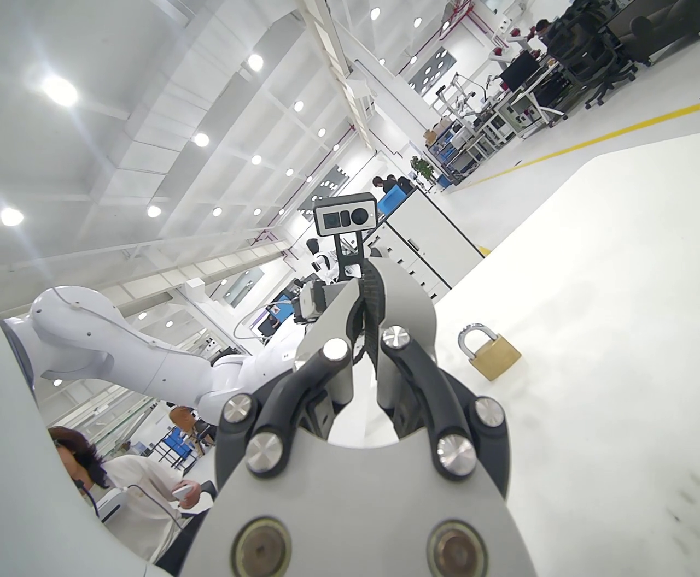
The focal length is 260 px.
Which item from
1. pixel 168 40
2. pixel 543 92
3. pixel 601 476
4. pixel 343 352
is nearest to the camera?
pixel 343 352

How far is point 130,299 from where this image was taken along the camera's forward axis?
14.389ft

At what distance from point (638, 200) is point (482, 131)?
20.505 feet

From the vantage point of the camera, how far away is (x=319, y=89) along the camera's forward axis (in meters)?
5.231

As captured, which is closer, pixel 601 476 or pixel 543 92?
pixel 601 476

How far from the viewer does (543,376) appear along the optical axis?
243mm

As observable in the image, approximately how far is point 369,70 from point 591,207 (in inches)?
240.10

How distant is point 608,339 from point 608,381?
43mm

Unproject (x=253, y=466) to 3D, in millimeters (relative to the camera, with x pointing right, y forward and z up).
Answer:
(-24, 61, -47)

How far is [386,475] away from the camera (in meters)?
0.061

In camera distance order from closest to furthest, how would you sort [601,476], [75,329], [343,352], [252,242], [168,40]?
[343,352], [601,476], [75,329], [168,40], [252,242]

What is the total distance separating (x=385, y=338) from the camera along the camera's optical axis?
9.5 centimetres

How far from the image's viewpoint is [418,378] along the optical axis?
8.2 centimetres

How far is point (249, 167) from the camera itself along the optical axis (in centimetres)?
520.2

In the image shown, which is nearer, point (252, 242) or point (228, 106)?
point (228, 106)

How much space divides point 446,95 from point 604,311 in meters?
7.071

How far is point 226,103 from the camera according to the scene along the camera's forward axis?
13.046 feet

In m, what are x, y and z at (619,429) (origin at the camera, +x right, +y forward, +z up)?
(0.180, 0.160, -0.105)

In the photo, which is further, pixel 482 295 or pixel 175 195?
pixel 175 195

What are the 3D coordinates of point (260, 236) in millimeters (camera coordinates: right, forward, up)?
(-2425, 6890, 1033)

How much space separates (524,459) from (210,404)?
1.593ft

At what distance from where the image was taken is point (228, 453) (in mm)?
68

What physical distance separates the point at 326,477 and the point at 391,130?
7.135 metres
